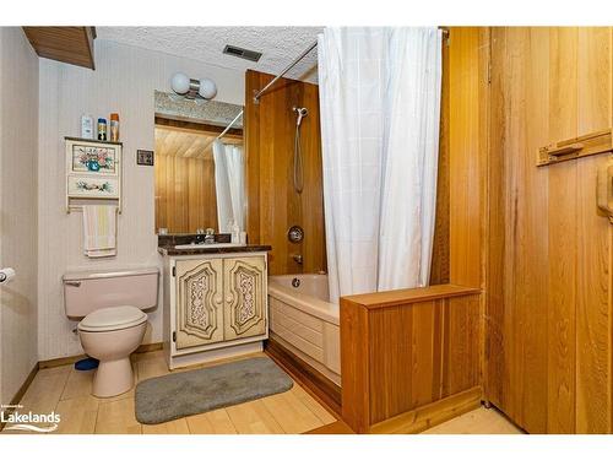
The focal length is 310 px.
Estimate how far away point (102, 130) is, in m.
2.19
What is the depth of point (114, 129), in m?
2.22
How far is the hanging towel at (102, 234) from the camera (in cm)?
215.6
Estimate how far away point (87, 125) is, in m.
2.15
